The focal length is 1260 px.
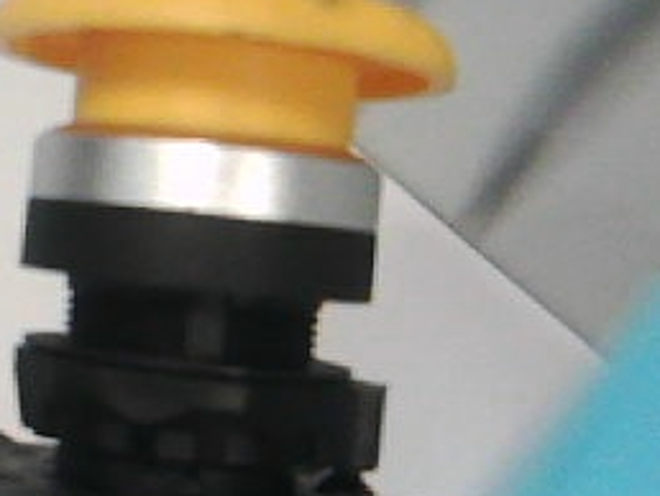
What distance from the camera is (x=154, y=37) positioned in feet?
0.318

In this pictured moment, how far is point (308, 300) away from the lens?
98mm

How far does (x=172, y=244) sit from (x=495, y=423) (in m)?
0.410

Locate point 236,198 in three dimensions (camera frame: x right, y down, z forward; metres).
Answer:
(-0.007, -0.004, 0.094)

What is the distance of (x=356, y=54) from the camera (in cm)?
9.8

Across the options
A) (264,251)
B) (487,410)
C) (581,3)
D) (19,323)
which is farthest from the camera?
(487,410)

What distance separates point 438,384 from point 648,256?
0.091 metres

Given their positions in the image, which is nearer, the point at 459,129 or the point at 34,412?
the point at 34,412

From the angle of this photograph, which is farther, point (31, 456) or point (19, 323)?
point (19, 323)

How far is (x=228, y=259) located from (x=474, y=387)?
41.3cm

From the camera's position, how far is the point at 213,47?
0.316ft

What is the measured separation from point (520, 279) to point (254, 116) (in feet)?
1.487

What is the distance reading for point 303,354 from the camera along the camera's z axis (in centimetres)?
10.3

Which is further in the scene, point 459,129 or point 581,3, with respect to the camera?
point 459,129

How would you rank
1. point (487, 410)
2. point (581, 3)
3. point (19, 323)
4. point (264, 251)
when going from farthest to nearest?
point (487, 410) > point (581, 3) > point (19, 323) > point (264, 251)

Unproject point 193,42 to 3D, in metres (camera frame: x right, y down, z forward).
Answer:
(-0.010, -0.016, 0.096)

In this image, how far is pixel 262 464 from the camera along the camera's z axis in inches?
3.81

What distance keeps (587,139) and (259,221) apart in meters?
0.406

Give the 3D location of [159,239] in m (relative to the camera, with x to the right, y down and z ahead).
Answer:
(-0.013, -0.001, 0.094)

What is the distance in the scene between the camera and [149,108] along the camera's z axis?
0.318 ft

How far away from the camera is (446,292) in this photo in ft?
1.726

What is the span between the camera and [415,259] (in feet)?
1.745
